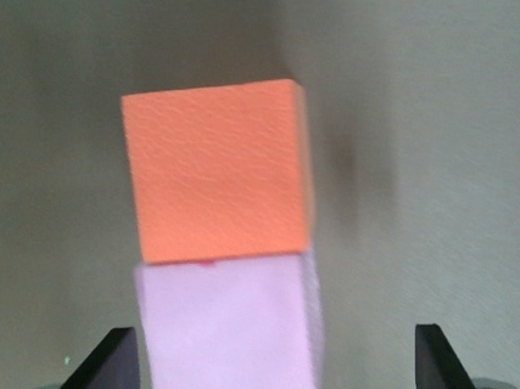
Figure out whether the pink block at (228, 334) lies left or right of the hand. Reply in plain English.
In this image, the pink block at (228, 334) sits on the gripper's left.

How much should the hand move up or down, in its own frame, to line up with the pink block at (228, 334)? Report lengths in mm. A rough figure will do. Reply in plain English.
The up/down offset of the pink block at (228, 334) from the tool axis, in the end effector's frame, is 4 millimeters down.

